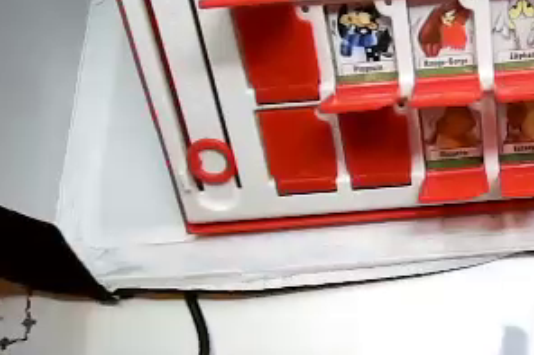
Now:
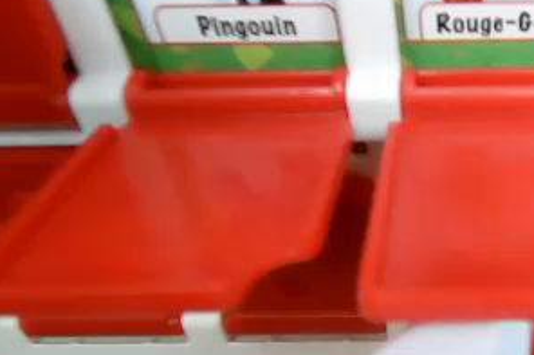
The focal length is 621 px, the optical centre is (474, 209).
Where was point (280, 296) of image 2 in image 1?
[373, 167]
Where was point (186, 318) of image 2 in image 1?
[338, 178]
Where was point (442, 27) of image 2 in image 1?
[426, 64]
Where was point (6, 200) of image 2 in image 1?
[288, 128]
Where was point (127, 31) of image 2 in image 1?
[335, 70]
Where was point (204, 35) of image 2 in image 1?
[355, 71]
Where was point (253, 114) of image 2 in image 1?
[372, 90]
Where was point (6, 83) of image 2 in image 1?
[301, 85]
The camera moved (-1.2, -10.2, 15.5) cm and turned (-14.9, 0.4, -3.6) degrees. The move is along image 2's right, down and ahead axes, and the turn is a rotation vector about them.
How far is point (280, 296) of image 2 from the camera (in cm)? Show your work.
Same point in image 1: (373, 167)
Lens distortion: small
With the camera's turn undone = (373, 167) rotated by (14.9, -0.4, 3.6) degrees = (371, -9)
Disparity in y = -9 − 296 = -305 px
Pixels from centre = -9 − 209 = -218 px
Depth = (focal length × move down − pixels from centre × move ahead) ÷ disparity = (621 × (-10.2) − (-218) × 15.5) ÷ (-305) = (-6334.2 − (-3379)) ÷ (-305) = -2955.2 ÷ (-305) = 9.7 cm
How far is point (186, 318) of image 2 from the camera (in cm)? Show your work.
Same point in image 1: (338, 178)
Lens distortion: small
With the camera's turn undone = (338, 178) rotated by (14.9, -0.4, 3.6) degrees = (334, 1)
Disparity in y = 1 − 318 = -317 px
Pixels from centre = 1 − 209 = -208 px
Depth = (focal length × move down − pixels from centre × move ahead) ÷ disparity = (621 × (-10.2) − (-208) × 15.5) ÷ (-317) = (-6334.2 − (-3224)) ÷ (-317) = -3110.2 ÷ (-317) = 9.8 cm
